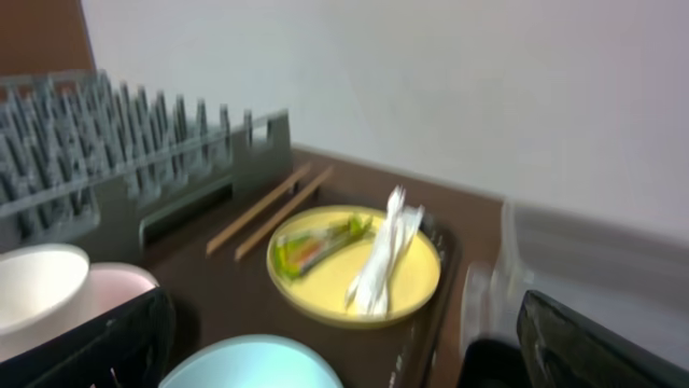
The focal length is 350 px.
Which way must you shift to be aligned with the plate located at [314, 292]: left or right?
left
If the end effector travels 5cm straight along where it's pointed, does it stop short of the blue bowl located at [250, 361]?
yes
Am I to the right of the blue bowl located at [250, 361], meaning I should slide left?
yes
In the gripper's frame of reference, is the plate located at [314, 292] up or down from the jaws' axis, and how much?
16.2cm down
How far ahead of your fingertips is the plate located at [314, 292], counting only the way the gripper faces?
20.1cm
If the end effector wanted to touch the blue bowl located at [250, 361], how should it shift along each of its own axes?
6.3cm left, 13.3cm down, 9.7cm forward
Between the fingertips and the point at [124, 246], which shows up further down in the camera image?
the fingertips
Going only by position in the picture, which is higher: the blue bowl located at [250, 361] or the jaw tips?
the jaw tips
